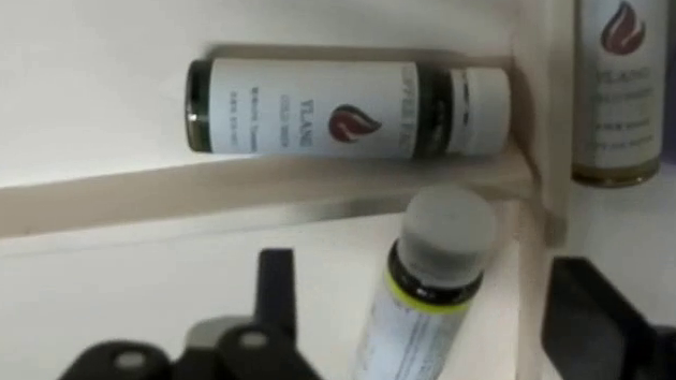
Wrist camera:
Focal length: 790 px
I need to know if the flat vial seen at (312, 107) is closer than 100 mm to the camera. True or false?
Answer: False
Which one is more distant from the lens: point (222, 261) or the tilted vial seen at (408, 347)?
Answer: Point (222, 261)
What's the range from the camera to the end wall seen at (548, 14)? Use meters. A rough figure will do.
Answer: 0.18 m
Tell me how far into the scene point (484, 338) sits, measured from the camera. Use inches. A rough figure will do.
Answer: 10 in
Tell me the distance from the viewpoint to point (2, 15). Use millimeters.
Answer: 194 mm
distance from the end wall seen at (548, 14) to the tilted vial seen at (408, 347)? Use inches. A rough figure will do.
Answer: 3 in
